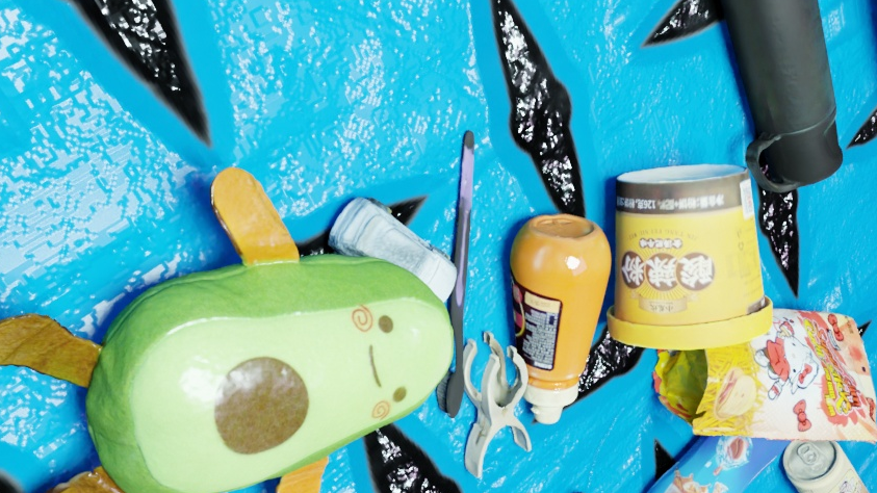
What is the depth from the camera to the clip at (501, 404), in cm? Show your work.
Opposite edges: (474, 340), (475, 476)
Physical size across the view ≈ 9.3 cm
Size in pixels = √((475 - 474)² + (476 - 340)²) = 136 px
Focal length ≈ 950 px
Distance = focal length · physical size / size in pixels = 950 · 9.3 / 136 = 65.0 cm
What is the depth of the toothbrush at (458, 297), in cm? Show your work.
Opposite edges: (465, 133), (449, 415)
Physical size across the view ≈ 18.3 cm
Size in pixels = √((465 - 449)² + (415 - 133)²) = 282 px
Distance = focal length · physical size / size in pixels = 950 · 18.3 / 282 = 61.6 cm
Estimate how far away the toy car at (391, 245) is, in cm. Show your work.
Opposite edges: (335, 219), (457, 276)
Physical size across the view ≈ 8.0 cm
Size in pixels = √((457 - 335)² + (276 - 219)²) = 135 px
Distance = focal length · physical size / size in pixels = 950 · 8.0 / 135 = 56.3 cm
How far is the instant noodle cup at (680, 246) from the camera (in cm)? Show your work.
Opposite edges: (689, 165), (689, 350)
Physical size across the view ≈ 13.2 cm
Size in pixels = 350 - 165 = 185 px
Distance = focal length · physical size / size in pixels = 950 · 13.2 / 185 = 67.8 cm
